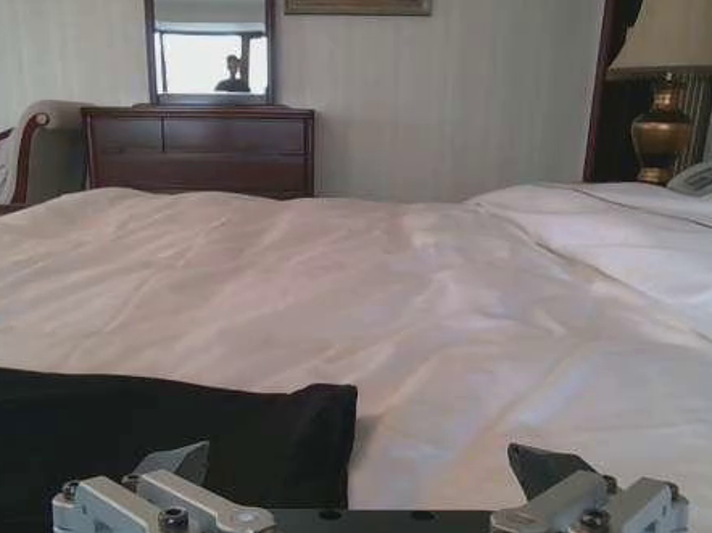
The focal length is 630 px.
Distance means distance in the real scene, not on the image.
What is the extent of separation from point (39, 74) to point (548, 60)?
9.456ft

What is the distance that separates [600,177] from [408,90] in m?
1.185

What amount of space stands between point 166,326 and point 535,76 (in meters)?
3.455

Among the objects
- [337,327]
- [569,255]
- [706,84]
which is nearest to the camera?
[337,327]

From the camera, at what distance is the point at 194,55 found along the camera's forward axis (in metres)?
3.565

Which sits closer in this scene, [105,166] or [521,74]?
[105,166]

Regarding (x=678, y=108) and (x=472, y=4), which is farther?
(x=472, y=4)

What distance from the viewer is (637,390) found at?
1.735 feet

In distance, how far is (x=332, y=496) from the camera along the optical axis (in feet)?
1.211

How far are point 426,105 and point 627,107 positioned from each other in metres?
1.094

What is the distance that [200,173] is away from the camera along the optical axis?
10.637 feet

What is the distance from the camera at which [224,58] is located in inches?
140.93

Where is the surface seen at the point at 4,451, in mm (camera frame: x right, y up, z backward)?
(-237, -125, -407)

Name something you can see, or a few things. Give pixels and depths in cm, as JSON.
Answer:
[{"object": "T-shirt", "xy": [66, 453], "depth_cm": 41.0}]

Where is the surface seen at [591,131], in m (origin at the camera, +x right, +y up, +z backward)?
(1.333, 0.761, -3.678)

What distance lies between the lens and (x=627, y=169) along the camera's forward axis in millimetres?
3620

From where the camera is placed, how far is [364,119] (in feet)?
12.176

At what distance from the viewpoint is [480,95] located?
12.161ft
